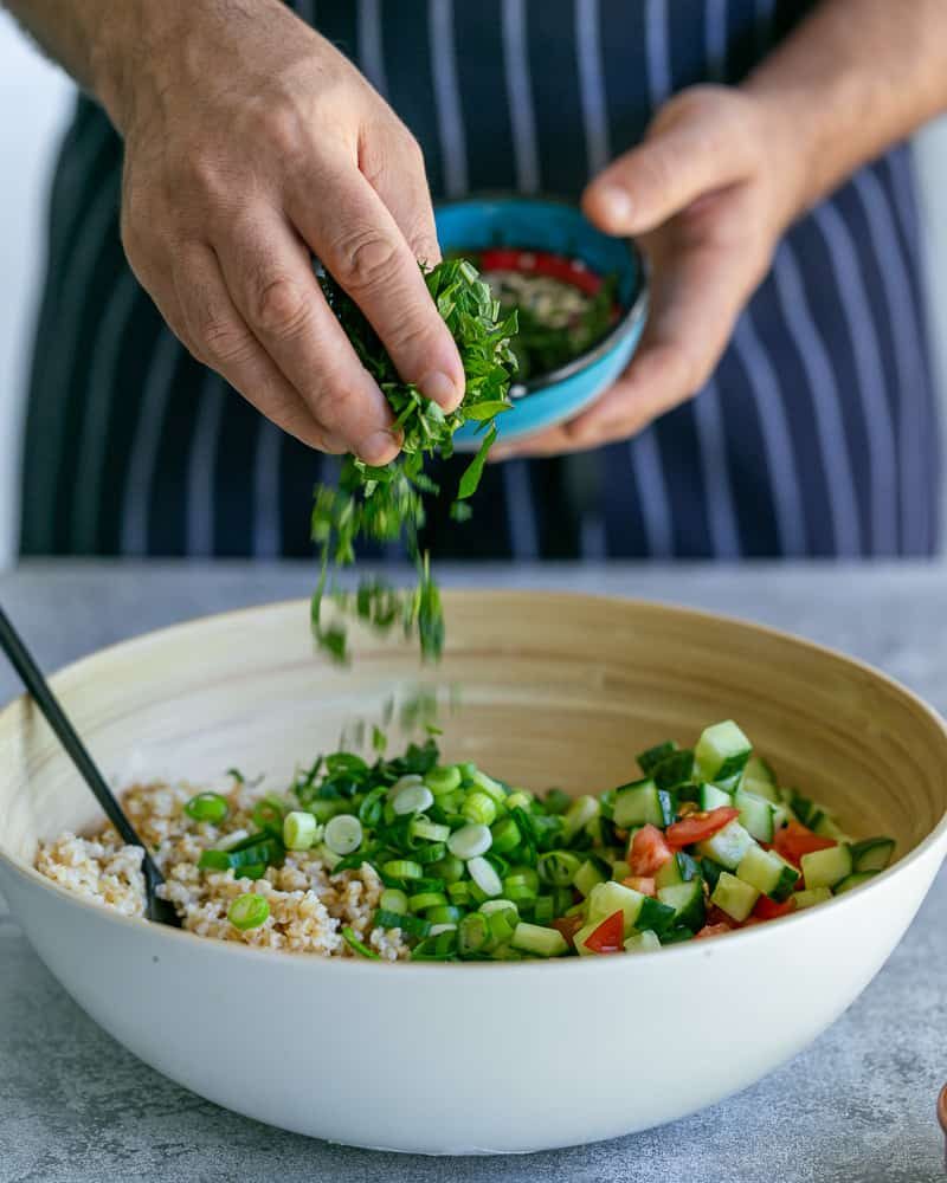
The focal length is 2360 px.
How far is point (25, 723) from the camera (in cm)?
70.8
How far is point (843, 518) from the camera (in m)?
1.05
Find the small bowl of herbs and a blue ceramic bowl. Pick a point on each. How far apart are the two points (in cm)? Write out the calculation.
Small bowl of herbs: at (549, 303), depth ≈ 85.4 cm
Blue ceramic bowl: at (569, 244), depth ≈ 87.3 cm
Offset across the image ≈ 2.5 cm
Depth offset = 87.3 - 85.4 = 1.9 cm
Distance = sqrt(offset across the image^2 + depth offset^2) = sqrt(2.5^2 + 1.9^2) = 3.1 cm
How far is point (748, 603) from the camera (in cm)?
96.6
